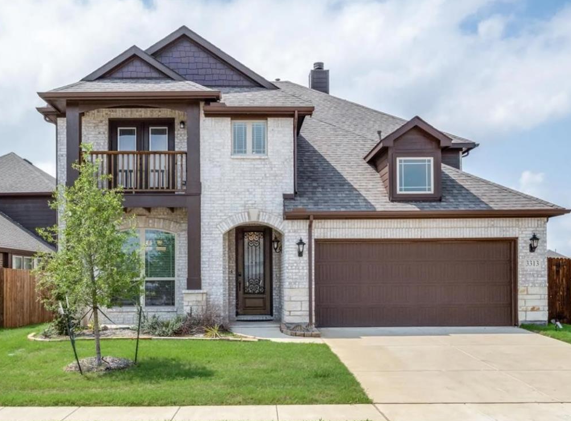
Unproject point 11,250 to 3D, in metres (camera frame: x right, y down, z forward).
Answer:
(-9.26, 1.36, 16.85)

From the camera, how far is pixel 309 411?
6027 millimetres

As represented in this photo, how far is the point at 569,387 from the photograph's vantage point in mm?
7100

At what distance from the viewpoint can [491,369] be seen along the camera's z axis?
8110 millimetres

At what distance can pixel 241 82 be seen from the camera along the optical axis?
14.1 m

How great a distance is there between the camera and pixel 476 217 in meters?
12.3

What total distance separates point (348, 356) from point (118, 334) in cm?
525

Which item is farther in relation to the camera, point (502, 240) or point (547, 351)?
point (502, 240)

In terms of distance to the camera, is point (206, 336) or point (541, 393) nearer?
point (541, 393)

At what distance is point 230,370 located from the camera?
306 inches

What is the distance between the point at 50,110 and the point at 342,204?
8.00 m

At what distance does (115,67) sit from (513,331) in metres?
11.9

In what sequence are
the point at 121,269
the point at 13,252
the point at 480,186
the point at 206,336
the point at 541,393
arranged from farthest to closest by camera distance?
the point at 13,252
the point at 480,186
the point at 206,336
the point at 121,269
the point at 541,393

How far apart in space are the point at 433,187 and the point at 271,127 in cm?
442

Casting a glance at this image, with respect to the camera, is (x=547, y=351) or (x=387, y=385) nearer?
(x=387, y=385)

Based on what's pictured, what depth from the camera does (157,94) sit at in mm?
11921

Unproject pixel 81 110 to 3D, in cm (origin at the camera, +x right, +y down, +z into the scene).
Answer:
(-494, -242, 1211)

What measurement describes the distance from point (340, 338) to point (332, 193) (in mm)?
3726

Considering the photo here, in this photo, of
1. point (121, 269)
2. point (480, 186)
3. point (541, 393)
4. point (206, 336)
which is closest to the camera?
point (541, 393)

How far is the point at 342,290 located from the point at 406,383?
510 cm

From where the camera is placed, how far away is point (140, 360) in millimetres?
8507

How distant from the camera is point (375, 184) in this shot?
43.7ft

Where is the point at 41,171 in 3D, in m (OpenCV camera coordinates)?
(-11.69, -1.85, 23.90)
